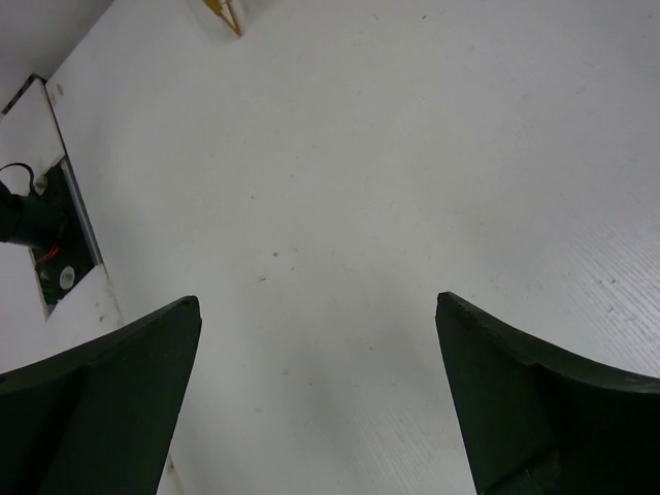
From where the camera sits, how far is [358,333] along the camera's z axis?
34.1cm

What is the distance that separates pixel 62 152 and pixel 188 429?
1.479 feet

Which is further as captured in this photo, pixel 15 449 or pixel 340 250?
pixel 340 250

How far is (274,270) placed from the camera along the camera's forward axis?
0.390 m

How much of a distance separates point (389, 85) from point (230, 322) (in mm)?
272

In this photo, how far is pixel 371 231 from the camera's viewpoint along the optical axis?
35.4cm

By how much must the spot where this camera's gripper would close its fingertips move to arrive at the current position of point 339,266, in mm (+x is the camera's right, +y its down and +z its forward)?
(12, -5, 211)

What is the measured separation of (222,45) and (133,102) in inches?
6.03

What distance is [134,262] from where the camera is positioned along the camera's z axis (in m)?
0.478

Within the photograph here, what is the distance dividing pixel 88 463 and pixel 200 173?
1.354 feet

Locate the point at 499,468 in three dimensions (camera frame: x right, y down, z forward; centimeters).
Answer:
(3.9, 5.1, 9.4)

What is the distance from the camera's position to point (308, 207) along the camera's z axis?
1.270ft

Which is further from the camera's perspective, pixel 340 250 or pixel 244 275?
pixel 244 275

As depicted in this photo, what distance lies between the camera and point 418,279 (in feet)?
1.076

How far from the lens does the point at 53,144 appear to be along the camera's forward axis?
23.79 inches

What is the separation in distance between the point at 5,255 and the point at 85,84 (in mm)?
285

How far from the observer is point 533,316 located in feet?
0.940

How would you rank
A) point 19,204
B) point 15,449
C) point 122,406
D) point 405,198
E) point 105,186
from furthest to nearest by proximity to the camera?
point 105,186 → point 19,204 → point 405,198 → point 122,406 → point 15,449

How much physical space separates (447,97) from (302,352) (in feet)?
0.833

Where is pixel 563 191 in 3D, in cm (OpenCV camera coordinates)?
(16.8, -4.3, 29.4)

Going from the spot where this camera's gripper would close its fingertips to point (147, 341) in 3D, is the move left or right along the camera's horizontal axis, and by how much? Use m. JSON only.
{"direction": "left", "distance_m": 0.043}

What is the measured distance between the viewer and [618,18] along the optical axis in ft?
0.986

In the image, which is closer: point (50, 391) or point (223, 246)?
point (50, 391)

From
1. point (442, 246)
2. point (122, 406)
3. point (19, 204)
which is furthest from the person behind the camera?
point (19, 204)

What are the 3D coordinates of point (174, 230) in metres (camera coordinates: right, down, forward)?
(-0.178, -0.023, 0.460)

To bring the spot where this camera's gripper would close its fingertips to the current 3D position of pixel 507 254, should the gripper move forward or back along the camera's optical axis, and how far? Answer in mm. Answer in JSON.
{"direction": "forward", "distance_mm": 153}

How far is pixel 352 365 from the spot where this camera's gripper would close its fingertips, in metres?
0.204
